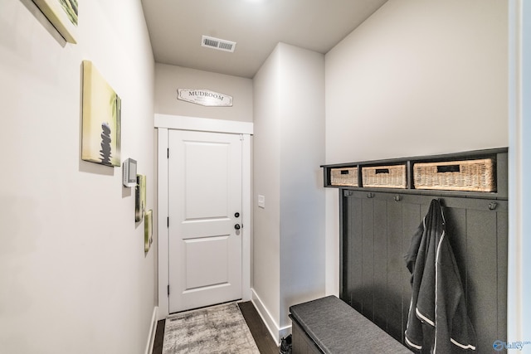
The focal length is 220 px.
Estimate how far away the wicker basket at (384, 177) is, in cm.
139.8
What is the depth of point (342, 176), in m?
1.765
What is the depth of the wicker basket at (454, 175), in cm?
102.4
